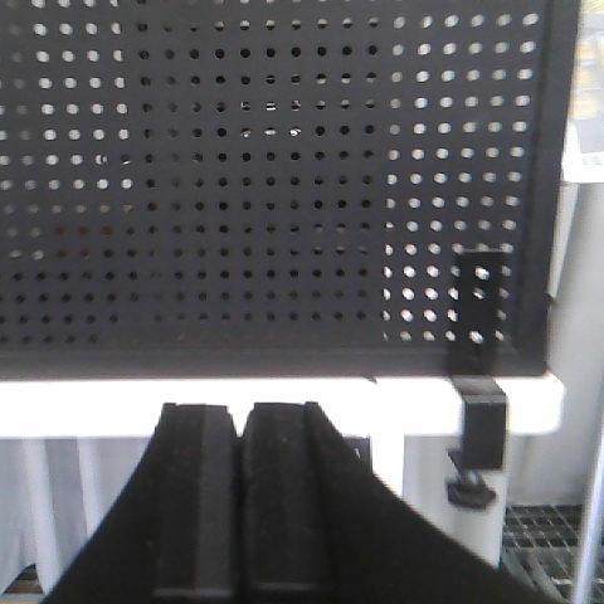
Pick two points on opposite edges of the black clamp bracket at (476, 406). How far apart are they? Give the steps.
Physical size ≈ 18.1 cm
Edges: (476, 509), (478, 252)
Size in the image = sqrt((478 - 476)^2 + (509 - 252)^2) = 257 px
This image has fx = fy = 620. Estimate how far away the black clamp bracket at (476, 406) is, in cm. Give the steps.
Depth = focal length * physical size / size in the image = 620 * 18.1 / 257 = 43.7 cm
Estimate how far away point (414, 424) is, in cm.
42.6
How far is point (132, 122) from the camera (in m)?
0.404
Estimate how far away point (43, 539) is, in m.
1.318
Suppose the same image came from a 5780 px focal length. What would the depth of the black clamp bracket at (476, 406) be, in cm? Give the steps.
Depth = focal length * physical size / size in the image = 5780 * 18.1 / 257 = 407.1 cm
